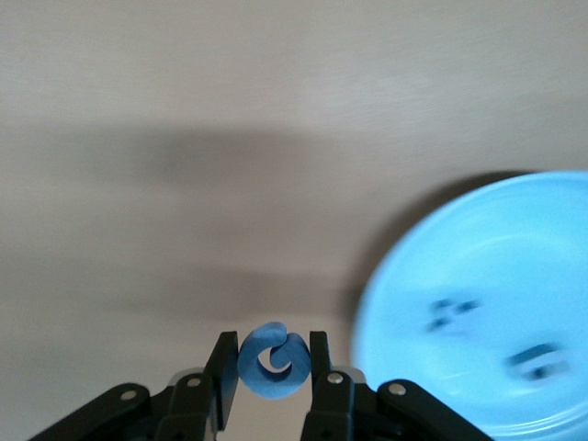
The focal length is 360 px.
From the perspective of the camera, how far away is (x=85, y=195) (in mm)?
214

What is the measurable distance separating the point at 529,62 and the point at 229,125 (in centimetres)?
16.5

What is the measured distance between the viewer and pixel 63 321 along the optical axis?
0.24m

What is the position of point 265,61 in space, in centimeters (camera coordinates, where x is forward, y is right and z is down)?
(19.2, -1.7, -8.7)

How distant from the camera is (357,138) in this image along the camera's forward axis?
0.656ft

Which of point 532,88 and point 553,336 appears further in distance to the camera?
point 553,336

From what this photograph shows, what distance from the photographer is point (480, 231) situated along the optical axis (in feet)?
0.68

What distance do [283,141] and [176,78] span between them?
0.07 m

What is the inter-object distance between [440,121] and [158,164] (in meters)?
0.16

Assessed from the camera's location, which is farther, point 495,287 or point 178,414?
point 495,287

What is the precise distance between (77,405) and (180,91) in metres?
0.23

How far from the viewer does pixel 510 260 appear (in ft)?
0.69

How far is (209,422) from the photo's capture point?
0.325 feet

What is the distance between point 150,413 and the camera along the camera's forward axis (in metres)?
0.11

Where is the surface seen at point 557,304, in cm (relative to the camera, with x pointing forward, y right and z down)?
(21.6, 16.0, 5.1)

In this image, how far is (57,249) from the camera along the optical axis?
0.22m

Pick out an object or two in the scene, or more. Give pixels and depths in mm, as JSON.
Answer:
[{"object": "blue plate", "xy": [478, 303], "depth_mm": 218}, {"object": "blue letter", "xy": [272, 360], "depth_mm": 146}]

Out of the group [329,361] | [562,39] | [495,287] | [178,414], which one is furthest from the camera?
[495,287]
